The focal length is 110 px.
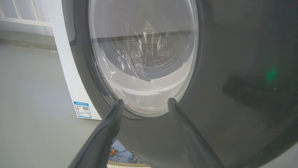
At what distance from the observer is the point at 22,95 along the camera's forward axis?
629mm

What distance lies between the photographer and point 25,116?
1.737 feet

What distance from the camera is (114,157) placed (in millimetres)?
417

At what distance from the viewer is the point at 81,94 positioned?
484 mm

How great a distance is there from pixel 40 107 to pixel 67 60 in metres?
0.397

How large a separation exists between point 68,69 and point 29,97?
0.451m

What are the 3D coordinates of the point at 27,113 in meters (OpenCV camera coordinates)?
(-0.594, 0.164, 0.543)

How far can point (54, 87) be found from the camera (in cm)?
72.4

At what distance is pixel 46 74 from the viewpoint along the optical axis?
2.673 feet

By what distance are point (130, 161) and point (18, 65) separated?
1083 millimetres

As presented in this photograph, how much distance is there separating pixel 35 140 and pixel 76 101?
22.0 cm

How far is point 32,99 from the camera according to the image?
613 mm

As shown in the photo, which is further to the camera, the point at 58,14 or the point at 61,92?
the point at 61,92

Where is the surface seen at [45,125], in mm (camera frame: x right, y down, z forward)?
(-472, 208, 513)

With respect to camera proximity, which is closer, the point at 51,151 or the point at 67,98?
the point at 51,151

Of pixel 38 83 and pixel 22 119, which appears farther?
pixel 38 83

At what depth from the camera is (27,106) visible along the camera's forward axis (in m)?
0.574
